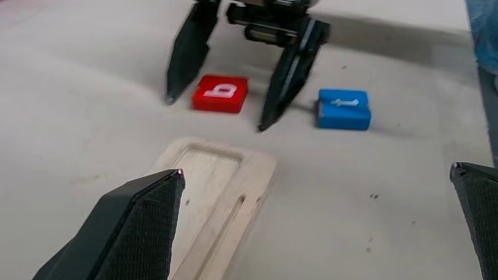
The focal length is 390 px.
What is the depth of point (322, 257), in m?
0.167
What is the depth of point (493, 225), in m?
0.083
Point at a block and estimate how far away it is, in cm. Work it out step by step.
Pixel: (219, 93)
Edges: (195, 91), (246, 95)
Size in pixels = sqrt((246 - 195)^2 + (95 - 91)^2) = 51 px
Real size: about 3.2 cm
Distance from the camera = focal length * real size / size in pixels = 390 * 3.2 / 51 = 24.5 cm
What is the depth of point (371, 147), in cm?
22.2
